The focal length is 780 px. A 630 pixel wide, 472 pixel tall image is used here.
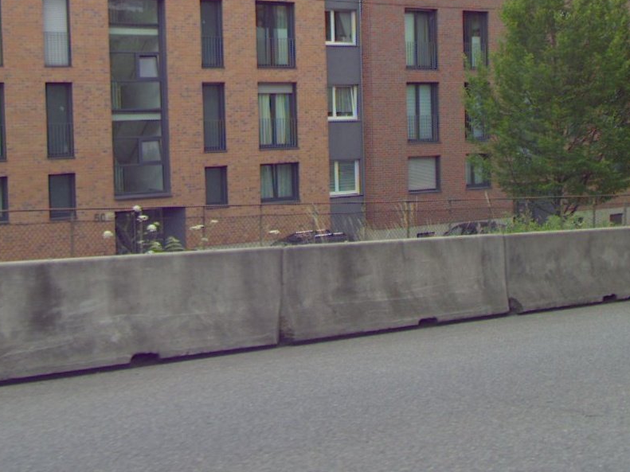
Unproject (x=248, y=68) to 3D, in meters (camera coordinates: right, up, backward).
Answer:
(-2.32, 5.57, -26.86)

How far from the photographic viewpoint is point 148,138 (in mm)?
27289

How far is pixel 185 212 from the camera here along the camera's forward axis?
85.6ft

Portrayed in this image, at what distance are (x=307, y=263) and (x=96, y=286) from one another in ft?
6.87

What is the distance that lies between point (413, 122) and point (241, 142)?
780 cm

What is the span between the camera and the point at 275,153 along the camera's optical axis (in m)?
28.1

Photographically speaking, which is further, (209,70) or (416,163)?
(416,163)

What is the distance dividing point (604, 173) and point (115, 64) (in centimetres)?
1787

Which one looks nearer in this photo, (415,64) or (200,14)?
(200,14)

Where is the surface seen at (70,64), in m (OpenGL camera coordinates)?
(-7.61, 5.10, -23.34)

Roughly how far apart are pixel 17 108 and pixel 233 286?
18286mm

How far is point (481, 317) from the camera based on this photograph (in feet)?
27.9

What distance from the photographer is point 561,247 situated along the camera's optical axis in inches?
380

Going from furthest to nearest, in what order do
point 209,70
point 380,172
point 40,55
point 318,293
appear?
point 380,172 → point 209,70 → point 40,55 → point 318,293

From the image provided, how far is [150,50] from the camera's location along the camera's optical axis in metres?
26.0

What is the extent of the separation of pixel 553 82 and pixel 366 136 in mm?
13265

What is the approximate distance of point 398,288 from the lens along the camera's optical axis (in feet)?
26.6

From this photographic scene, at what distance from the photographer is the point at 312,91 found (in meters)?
28.3

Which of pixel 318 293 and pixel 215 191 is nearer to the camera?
pixel 318 293

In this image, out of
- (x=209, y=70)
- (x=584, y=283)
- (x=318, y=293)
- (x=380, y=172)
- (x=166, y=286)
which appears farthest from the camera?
(x=380, y=172)

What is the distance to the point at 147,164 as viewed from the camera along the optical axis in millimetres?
27410

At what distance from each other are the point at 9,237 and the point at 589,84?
16.4m

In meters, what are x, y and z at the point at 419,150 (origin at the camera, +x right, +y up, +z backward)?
(3.99, 3.25, -31.59)
